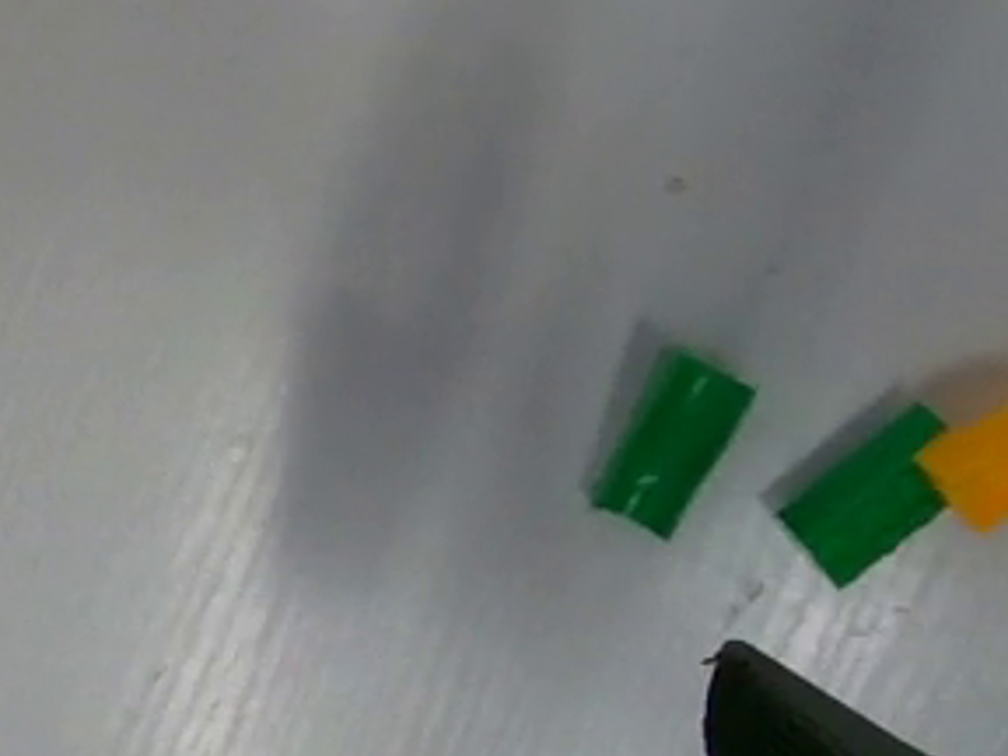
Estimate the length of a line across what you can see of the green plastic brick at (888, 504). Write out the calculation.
Real size ≈ 1.8 cm
Opposite edges: (848, 452), (912, 535)
Size in the image = √((912 − 848)² + (535 − 452)²) = 105 px
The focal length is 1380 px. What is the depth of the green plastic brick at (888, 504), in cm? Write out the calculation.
Distance from the camera = focal length × real size / size in the image = 1380 × 1.8 / 105 = 23.7 cm
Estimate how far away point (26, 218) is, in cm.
25.5
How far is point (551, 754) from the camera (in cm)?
26.2
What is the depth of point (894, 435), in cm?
23.6
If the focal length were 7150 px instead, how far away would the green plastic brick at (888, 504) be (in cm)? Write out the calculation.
Distance from the camera = focal length × real size / size in the image = 7150 × 1.8 / 105 = 122.6 cm
